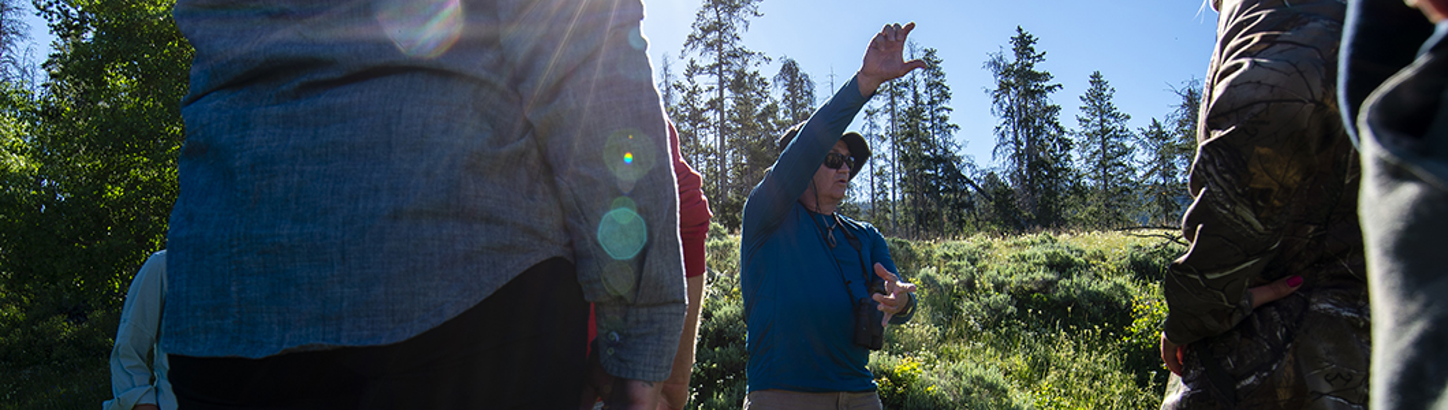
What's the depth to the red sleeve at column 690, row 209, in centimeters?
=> 155.3cm
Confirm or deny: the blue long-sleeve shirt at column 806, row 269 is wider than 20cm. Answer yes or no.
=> Yes
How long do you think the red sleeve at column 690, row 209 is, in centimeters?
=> 30.5cm
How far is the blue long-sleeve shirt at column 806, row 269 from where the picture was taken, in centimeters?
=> 217.9cm
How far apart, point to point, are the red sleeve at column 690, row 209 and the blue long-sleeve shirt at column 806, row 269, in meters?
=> 0.714m
